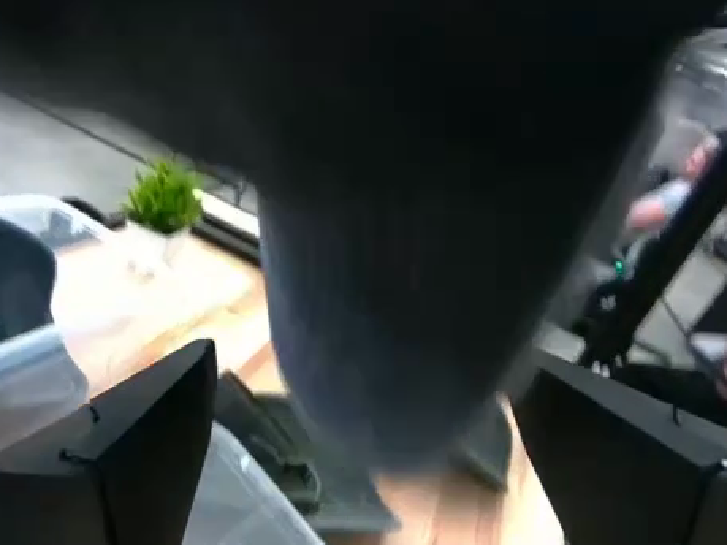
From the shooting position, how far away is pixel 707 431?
7.2cm

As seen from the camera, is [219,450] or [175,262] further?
[175,262]

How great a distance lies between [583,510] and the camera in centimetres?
8.5

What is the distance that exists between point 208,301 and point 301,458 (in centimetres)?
31.7

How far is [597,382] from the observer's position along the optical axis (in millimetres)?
88

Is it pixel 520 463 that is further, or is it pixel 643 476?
pixel 520 463

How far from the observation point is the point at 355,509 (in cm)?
45.9

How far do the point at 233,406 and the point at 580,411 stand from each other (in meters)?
0.452

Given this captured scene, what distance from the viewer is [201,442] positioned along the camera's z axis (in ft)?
0.310

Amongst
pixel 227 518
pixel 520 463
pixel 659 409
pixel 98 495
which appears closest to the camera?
pixel 98 495

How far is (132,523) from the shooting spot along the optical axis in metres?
0.066

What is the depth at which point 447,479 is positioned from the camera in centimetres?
58.3

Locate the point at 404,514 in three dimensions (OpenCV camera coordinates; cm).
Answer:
(4.0, 24.2, 51.4)

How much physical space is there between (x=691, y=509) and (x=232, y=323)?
0.672m

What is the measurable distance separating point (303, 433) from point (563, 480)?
0.462 meters

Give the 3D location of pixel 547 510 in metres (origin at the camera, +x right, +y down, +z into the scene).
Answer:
(0.209, 0.274, 0.601)

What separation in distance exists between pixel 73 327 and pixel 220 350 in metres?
0.288

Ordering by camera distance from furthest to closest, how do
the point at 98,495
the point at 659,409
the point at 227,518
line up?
the point at 227,518
the point at 659,409
the point at 98,495

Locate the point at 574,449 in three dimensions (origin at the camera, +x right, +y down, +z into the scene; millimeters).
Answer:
(34, 29, 86)

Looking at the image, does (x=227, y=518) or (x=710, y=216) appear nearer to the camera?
(x=227, y=518)

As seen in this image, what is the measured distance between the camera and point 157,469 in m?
0.074

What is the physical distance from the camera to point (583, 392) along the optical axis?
0.277ft

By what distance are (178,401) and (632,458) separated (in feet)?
0.223
